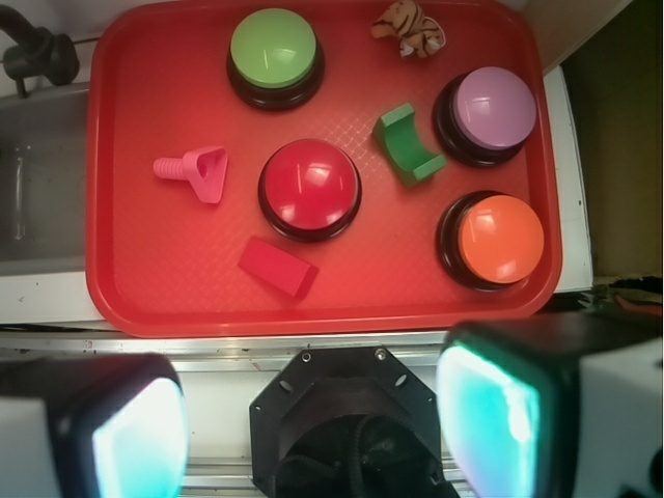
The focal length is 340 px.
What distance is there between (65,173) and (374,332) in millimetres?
314

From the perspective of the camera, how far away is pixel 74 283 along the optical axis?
293 mm

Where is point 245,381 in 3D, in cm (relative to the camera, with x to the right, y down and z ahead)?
(-5.9, 10.7, 28.5)

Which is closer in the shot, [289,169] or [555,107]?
[289,169]

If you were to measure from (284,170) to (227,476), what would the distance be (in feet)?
0.84

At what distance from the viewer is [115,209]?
0.970 feet

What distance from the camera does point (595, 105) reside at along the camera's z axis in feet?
1.02

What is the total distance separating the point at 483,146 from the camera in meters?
0.29

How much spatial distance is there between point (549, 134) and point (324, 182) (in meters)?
0.22

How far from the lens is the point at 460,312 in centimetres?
28.8

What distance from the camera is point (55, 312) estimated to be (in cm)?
29.1

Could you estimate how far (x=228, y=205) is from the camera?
296 millimetres

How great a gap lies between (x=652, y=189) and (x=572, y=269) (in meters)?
0.10

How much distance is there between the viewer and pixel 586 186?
31.6 cm

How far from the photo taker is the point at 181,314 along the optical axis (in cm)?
29.0

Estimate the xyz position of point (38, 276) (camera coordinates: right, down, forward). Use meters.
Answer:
(-0.252, 0.020, 0.294)

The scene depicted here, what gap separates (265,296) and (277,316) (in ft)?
0.07

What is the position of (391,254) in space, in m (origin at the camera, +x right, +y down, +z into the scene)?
(0.066, 0.001, 0.296)

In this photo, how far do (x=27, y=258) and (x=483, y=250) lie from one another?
15.78 inches
